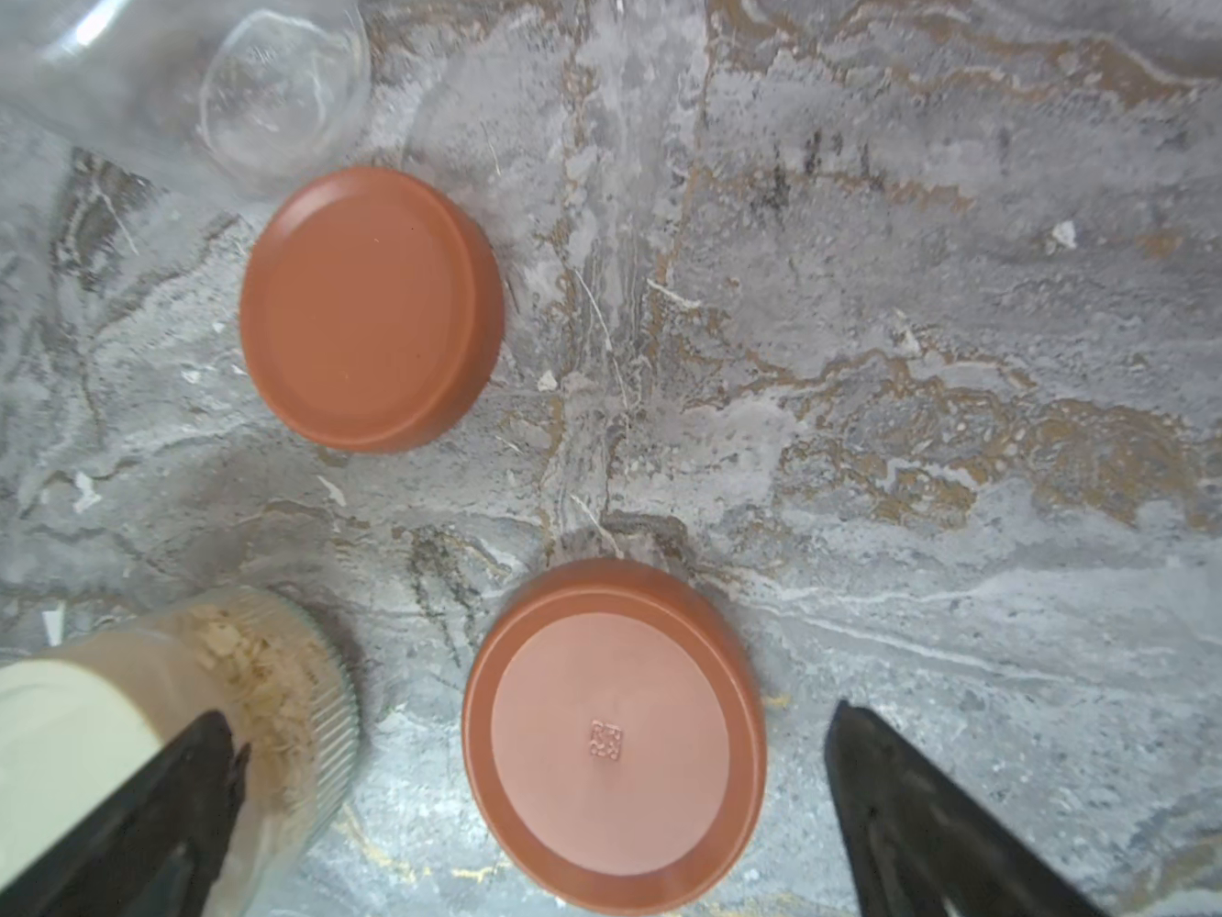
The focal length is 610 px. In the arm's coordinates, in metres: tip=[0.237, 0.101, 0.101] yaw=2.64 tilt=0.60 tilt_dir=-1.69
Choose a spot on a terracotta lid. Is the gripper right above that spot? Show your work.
Terracotta lid: at (609, 722)
Spot straight below the gripper: (612, 622)
Offset right in the image ≈ -0.001 m
Offset up in the image ≈ -0.025 m
Image right, in the arm's axes = (cos(yaw), sin(yaw)) = (cos(2.64), sin(2.64)) = (-0.877, 0.481)
Image up, in the arm's axes = (-sin(yaw), cos(yaw)) = (-0.481, -0.877)
Move = offset right × image right + offset up × image up = -0.001 × (-0.877, 0.481) + (-0.025) × (-0.481, -0.877) = (0.013, 0.021) m
Goal = tip + move = (0.237, 0.101) + (0.013, 0.021) = (0.250, 0.122) m
Length of the move = √(0.013² + 0.021²) = 0.025 m
Lined up (within 0.02 m)? 0.025 ≥ 0.02, so no
